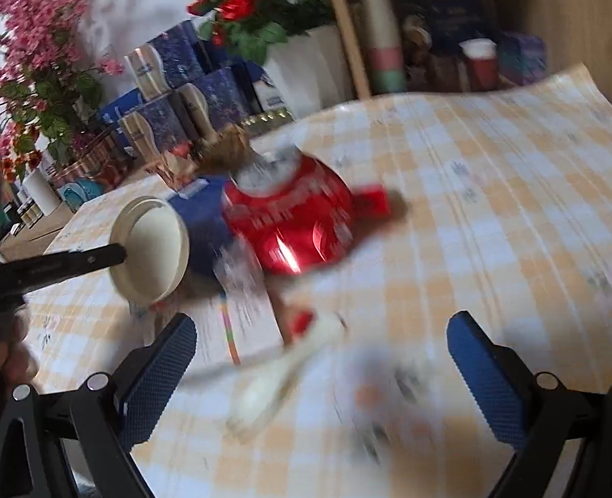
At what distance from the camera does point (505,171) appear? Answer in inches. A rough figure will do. Roughly 11 inches.
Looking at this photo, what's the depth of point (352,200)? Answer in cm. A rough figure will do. Maybe 26 centimetres.
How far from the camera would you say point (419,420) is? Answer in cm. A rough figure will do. 15 centimetres.
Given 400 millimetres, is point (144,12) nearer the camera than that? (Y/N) N.
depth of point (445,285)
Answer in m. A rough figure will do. About 0.21 metres from the camera.
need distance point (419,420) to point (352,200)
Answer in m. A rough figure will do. About 0.17 metres, straight-line.
